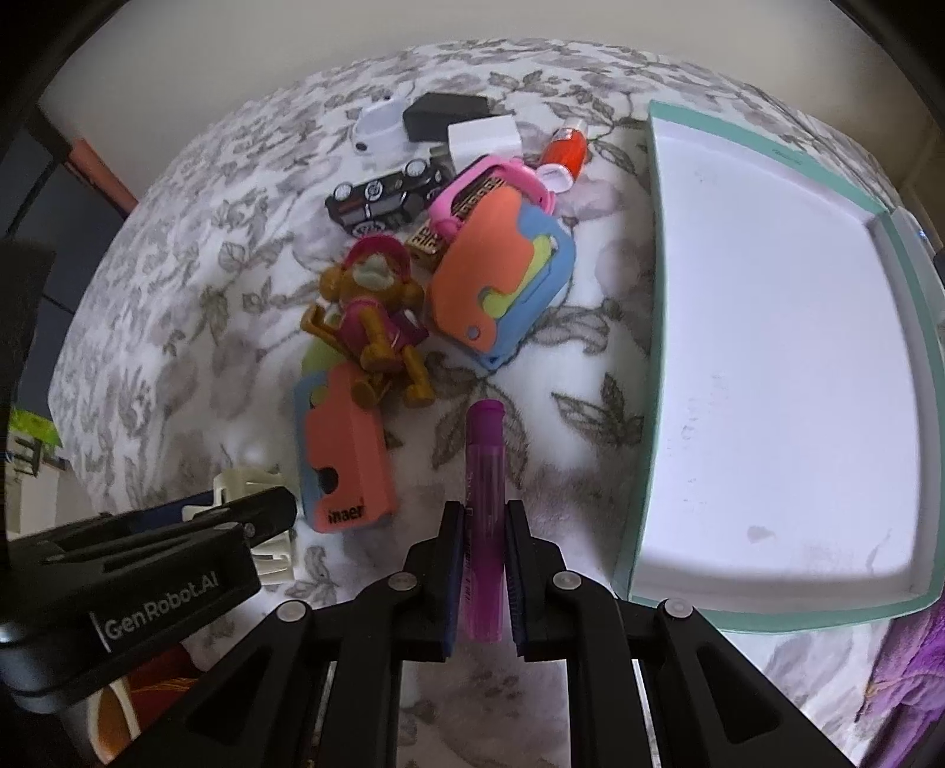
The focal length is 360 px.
How wide does the purple marker measure?
=> 1.2 cm
what depth is the white tray at
=> 12.5 cm
How far away does the purple marker sit from the point where this was shot?
=> 10.9 cm
